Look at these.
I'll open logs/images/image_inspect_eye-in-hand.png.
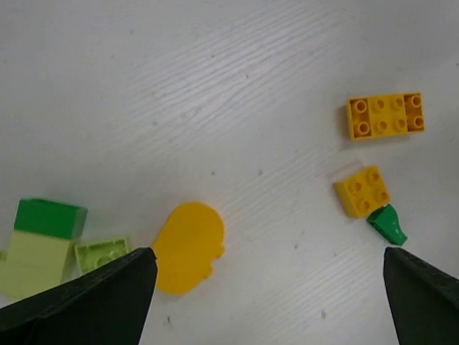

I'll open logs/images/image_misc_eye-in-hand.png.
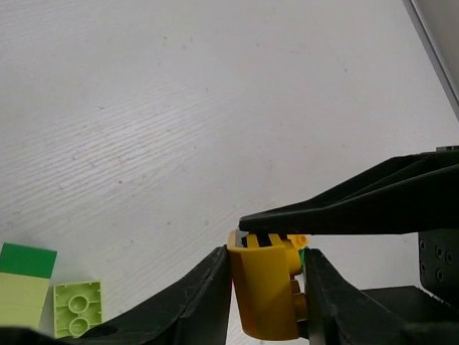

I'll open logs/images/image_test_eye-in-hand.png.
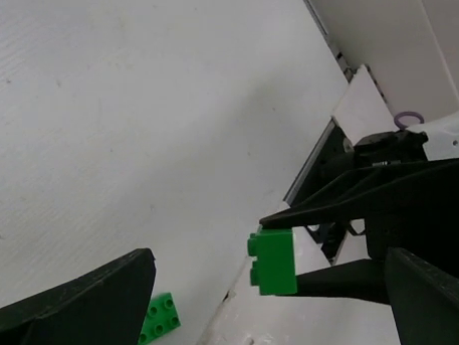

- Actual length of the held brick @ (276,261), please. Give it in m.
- ~0.033m
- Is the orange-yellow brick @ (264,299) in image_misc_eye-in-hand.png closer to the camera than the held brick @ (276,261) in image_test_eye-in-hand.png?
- Yes
